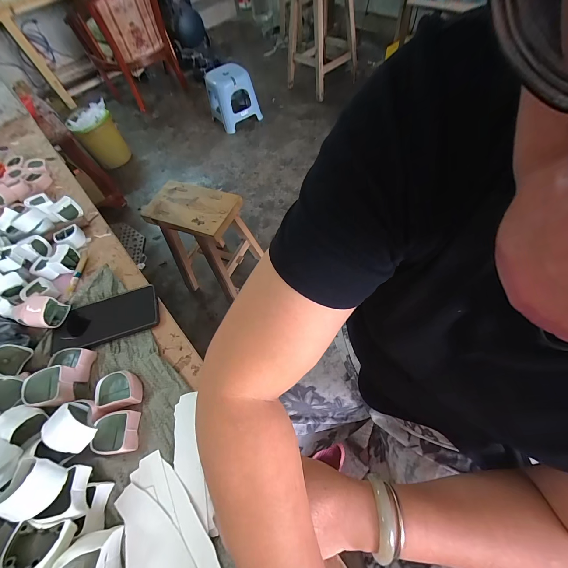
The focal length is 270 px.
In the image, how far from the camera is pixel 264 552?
188 millimetres

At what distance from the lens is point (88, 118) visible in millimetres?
1748

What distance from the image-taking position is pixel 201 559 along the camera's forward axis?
0.272 m

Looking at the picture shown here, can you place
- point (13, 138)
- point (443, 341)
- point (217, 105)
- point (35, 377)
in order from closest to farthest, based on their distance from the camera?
1. point (443, 341)
2. point (35, 377)
3. point (13, 138)
4. point (217, 105)

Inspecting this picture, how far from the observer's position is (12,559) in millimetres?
240

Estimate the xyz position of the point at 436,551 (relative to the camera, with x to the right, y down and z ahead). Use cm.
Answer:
(14.6, 25.5, 25.3)

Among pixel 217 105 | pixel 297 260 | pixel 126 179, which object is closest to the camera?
pixel 297 260

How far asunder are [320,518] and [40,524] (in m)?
0.269

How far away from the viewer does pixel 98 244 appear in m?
0.531

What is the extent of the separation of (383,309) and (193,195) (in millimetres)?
891

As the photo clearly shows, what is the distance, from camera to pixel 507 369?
0.690 ft

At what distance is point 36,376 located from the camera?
33.5 cm

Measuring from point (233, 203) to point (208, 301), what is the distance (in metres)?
0.521

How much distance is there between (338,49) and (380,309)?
2.463 meters

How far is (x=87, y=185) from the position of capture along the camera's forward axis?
1533 millimetres

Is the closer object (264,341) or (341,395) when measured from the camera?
(264,341)

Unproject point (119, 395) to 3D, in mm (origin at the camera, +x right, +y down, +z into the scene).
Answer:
(-218, 149, 353)

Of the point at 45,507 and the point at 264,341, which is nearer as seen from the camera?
the point at 264,341

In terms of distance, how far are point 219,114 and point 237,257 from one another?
1480 millimetres

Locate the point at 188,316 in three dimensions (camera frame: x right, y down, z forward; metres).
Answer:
(-0.439, 0.148, 1.222)

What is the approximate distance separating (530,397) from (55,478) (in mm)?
443

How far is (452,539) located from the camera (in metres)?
0.253

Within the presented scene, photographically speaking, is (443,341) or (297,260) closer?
(297,260)
